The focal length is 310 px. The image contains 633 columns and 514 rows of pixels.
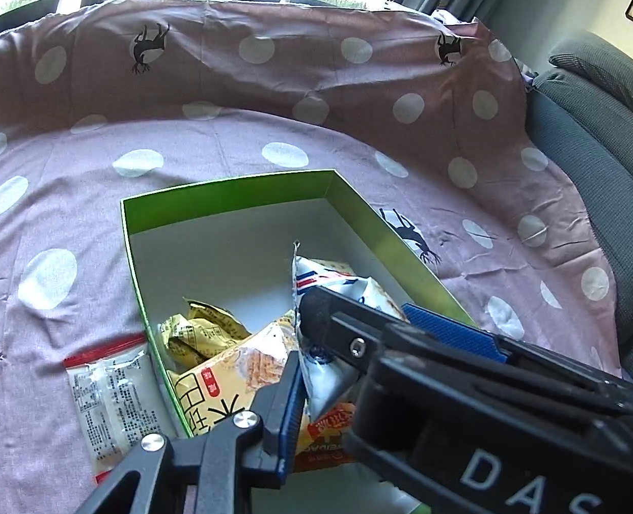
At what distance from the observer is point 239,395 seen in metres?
0.129

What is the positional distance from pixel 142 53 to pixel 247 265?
44.7cm

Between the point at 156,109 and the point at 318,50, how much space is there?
31.3 cm

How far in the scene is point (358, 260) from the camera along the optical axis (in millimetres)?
293

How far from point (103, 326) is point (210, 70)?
44.4 cm

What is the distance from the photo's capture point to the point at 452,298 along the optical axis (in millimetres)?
216

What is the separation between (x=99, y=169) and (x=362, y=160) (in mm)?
388

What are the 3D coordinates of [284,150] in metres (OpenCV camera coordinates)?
(-0.048, -0.155, 0.436)

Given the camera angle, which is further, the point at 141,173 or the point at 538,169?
the point at 538,169

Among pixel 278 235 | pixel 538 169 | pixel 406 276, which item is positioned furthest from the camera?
pixel 538 169

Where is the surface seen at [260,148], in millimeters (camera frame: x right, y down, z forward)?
(-80, -155, 422)

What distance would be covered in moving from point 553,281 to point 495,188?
231 mm

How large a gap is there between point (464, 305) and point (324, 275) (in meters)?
0.265

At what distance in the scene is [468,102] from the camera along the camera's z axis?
22.30 inches

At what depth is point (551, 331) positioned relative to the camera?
0.365m

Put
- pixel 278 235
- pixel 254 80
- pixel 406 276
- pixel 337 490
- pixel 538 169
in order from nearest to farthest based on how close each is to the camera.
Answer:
1. pixel 337 490
2. pixel 406 276
3. pixel 278 235
4. pixel 254 80
5. pixel 538 169

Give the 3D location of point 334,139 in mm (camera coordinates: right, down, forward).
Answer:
(27, -197, 494)

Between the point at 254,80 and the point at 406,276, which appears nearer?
the point at 406,276

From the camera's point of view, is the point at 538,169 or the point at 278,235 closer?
the point at 278,235

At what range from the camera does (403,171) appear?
20.52 inches

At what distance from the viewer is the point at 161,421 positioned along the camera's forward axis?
0.521ft

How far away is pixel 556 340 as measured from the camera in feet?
1.164

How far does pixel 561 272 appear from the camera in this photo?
50.2 cm
